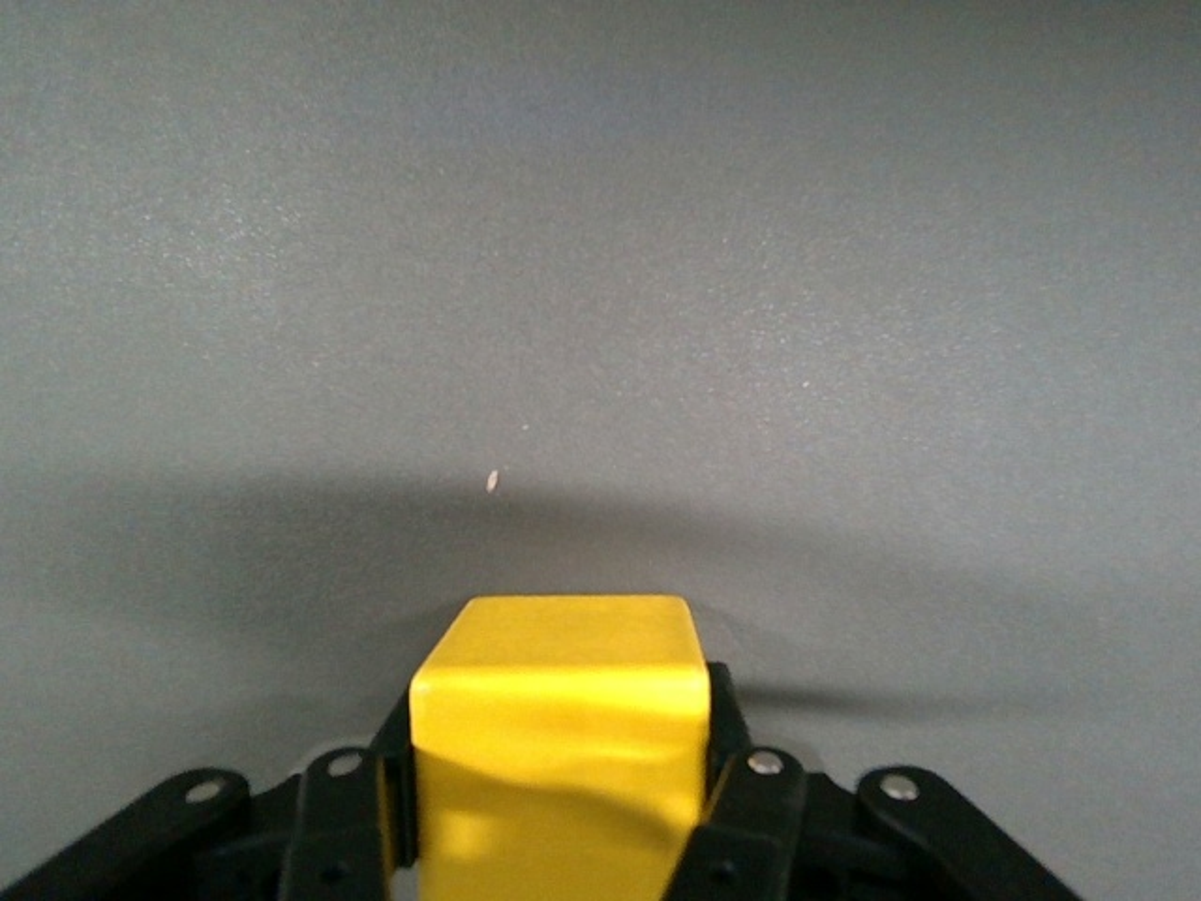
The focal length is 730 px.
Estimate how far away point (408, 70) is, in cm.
16.3
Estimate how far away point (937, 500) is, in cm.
16.8
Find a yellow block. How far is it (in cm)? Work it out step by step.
Pixel: (560, 708)
Edges: (415, 748), (704, 748)
Span in the image = 704 - 415 = 289 px
Physical span ≈ 4.9 cm
Depth = focal length · physical span / span in the image = 730 · 4.9 / 289 = 12.4 cm
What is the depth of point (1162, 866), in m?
0.172
